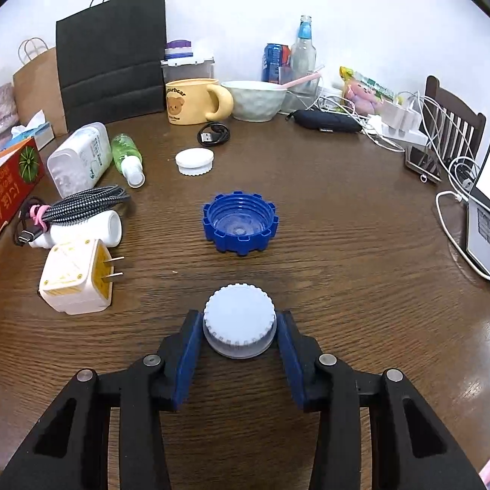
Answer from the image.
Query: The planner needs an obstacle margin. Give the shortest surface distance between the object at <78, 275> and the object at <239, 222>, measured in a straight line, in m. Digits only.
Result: 0.057
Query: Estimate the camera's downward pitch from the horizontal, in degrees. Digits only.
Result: 48
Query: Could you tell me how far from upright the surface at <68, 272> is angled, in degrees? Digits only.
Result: 89
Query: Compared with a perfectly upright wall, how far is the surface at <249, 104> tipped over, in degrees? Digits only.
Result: 13
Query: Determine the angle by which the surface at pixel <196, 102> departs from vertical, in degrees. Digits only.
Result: 0
